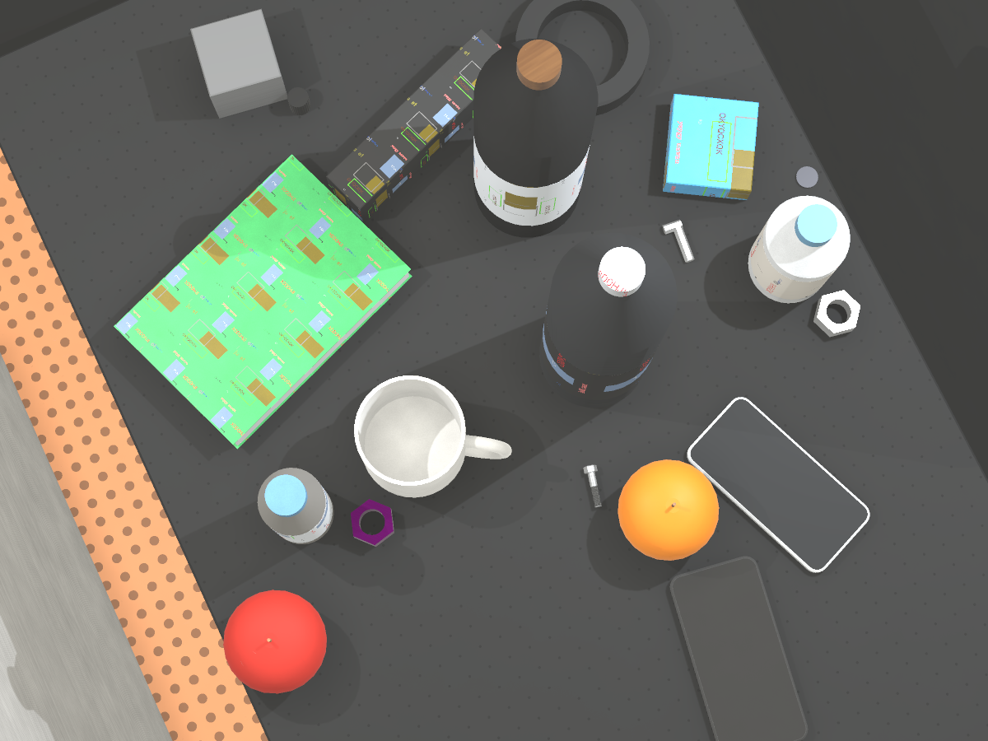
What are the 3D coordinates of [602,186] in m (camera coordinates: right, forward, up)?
(0.090, 1.552, 0.152)

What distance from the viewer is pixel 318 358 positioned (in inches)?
58.97

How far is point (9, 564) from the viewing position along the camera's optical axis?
1.822m

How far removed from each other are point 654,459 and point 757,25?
96.5cm

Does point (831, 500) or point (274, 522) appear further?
point (831, 500)

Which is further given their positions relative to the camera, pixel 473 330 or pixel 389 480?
pixel 473 330

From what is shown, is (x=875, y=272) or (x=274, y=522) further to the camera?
(x=875, y=272)

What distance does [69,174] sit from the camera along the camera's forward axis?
155.0cm

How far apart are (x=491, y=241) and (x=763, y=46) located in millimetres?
908

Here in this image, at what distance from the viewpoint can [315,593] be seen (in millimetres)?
1493

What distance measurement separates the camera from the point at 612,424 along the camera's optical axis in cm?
151.8

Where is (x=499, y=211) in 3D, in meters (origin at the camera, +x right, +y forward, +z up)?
(0.004, 1.486, 0.126)

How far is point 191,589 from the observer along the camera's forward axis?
2300 millimetres

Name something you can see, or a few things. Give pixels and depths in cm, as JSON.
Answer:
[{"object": "phone", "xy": [738, 653], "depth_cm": 148.0}, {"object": "hex key", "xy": [680, 239], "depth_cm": 153.8}]

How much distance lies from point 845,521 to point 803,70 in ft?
2.869

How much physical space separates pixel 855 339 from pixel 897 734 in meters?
0.318

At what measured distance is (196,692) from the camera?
2.279 meters

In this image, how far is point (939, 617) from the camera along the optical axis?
1.494 metres
